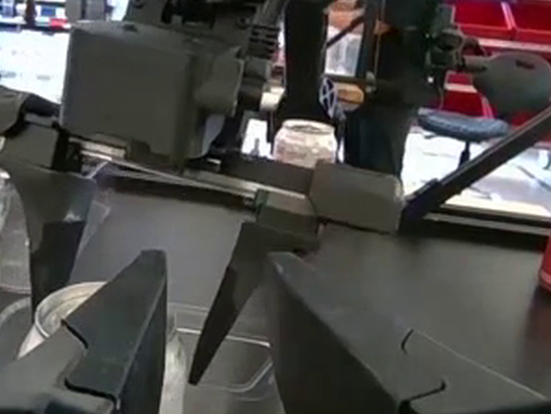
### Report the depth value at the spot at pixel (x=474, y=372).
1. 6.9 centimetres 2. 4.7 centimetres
1

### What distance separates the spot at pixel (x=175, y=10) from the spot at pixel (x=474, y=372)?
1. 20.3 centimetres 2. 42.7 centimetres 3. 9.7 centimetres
1

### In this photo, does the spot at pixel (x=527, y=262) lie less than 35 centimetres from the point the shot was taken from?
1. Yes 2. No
2

